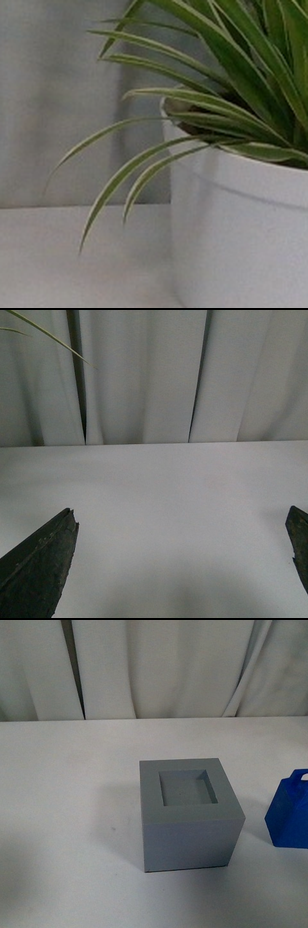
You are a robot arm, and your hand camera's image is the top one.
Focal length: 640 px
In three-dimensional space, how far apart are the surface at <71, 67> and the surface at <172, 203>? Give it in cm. ~15.3 centimeters
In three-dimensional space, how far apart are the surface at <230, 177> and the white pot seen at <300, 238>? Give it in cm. ~5.1 centimeters
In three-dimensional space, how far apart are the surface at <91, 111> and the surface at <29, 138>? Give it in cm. ~5.7 centimeters
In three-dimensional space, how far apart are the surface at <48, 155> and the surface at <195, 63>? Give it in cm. ~17.8 centimeters
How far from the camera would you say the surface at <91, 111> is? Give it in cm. ~53.5 centimeters
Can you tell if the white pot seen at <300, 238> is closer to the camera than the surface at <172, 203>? yes
